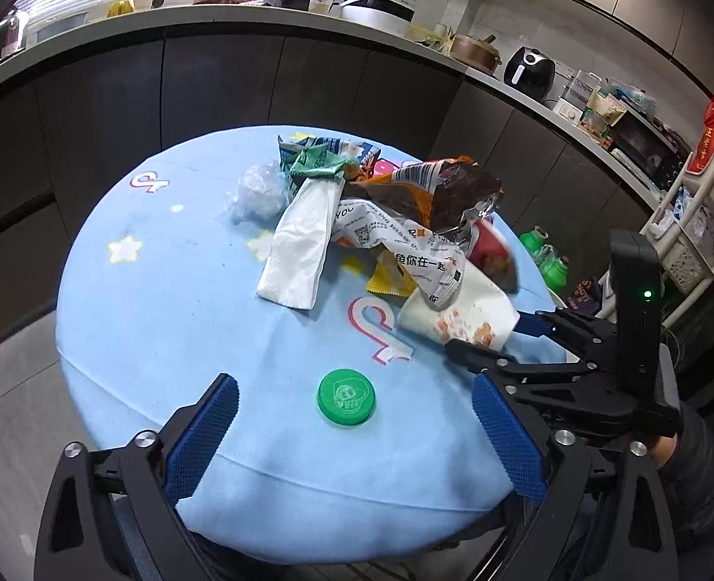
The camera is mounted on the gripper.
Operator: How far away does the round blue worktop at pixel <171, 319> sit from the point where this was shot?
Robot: 7.2 inches.
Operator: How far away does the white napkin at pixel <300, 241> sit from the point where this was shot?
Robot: 8.7 inches.
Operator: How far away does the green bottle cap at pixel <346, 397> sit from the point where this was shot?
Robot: 6.9 inches.
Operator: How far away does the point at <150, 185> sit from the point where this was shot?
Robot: 10.5 inches.
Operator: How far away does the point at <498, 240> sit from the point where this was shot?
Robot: 8.9 inches.
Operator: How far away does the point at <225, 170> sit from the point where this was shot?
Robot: 12.5 inches.
